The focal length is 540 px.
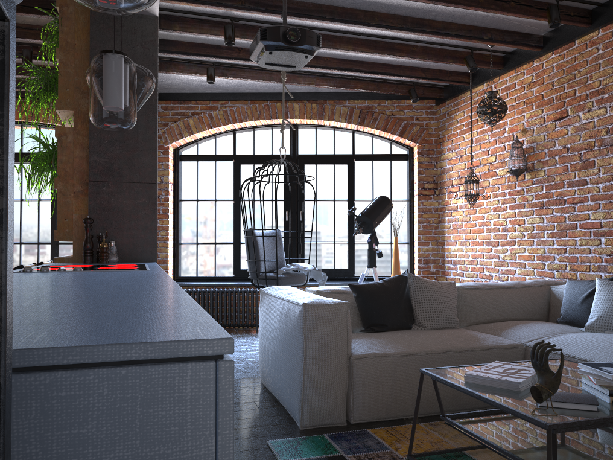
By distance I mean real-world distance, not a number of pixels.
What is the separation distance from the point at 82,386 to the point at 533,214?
475 centimetres

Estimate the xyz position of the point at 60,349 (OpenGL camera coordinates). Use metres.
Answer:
(-0.24, -0.12, -0.52)

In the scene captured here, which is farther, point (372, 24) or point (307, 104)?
point (307, 104)

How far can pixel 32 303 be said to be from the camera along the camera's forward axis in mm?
913

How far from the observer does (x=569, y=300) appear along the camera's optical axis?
364cm

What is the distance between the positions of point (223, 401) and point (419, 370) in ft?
8.24

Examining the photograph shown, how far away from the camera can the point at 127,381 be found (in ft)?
1.76

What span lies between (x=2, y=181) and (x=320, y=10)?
397 centimetres

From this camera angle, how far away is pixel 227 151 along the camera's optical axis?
4391 centimetres

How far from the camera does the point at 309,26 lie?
14.3 ft

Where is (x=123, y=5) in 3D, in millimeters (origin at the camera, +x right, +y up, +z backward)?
(-619, 760, -1814)

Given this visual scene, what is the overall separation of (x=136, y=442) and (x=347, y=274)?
596 centimetres

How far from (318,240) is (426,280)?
133 ft

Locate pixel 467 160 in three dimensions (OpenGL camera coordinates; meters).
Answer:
(1.70, 0.73, -5.67)

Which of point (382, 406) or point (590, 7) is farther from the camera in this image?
point (590, 7)

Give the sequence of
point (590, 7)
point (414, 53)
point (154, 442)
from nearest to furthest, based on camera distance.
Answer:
point (154, 442) → point (590, 7) → point (414, 53)

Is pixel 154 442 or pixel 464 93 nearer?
pixel 154 442

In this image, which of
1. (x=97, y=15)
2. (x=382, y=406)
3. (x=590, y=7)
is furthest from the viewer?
(x=590, y=7)

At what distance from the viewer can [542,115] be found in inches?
182

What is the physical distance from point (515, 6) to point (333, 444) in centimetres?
324

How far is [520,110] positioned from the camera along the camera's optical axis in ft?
16.0

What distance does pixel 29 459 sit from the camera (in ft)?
1.66

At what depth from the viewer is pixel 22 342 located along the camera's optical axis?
0.54 metres
